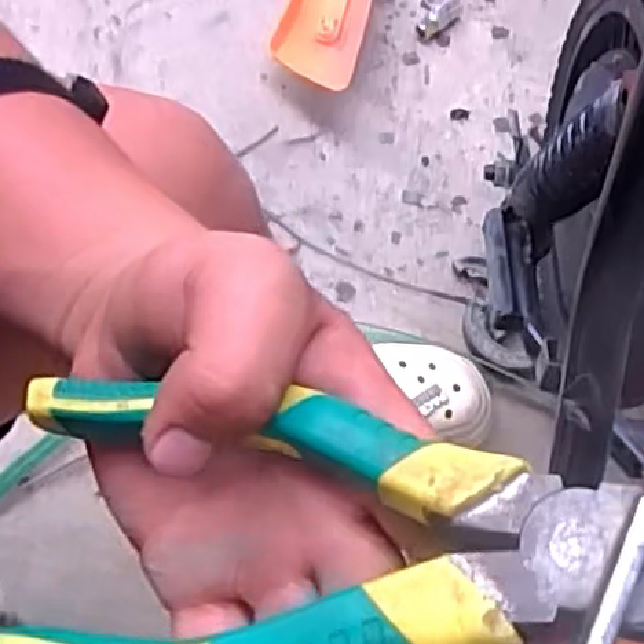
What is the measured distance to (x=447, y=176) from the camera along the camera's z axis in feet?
3.090

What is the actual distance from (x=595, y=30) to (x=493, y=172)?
15.7 centimetres

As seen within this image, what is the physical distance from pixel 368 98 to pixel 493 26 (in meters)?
0.188

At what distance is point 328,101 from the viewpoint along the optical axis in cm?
100.6

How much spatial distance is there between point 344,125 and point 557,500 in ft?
2.804

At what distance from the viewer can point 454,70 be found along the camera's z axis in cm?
99.7

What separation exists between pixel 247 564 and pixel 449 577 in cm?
6.7

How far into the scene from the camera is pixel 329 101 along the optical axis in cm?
100.3

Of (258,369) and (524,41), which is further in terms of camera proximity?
(524,41)

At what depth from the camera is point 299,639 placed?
0.599 feet

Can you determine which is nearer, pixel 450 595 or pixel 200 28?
pixel 450 595

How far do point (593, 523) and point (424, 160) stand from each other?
0.815 meters

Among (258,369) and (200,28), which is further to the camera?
(200,28)

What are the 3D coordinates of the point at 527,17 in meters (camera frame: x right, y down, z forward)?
(0.255, -0.378, 1.016)

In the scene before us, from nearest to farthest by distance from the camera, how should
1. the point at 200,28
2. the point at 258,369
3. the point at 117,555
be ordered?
1. the point at 258,369
2. the point at 117,555
3. the point at 200,28

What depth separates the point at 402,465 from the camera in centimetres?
19.0

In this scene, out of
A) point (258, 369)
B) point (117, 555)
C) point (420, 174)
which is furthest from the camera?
point (420, 174)

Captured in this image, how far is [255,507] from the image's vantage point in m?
0.227

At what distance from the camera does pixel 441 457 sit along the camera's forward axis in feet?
0.622

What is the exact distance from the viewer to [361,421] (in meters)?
0.205

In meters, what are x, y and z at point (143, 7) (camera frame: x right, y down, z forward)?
(-0.218, -0.391, 1.073)

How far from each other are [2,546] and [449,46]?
28.12 inches

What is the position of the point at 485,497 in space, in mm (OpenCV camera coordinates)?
(35, 37, 182)
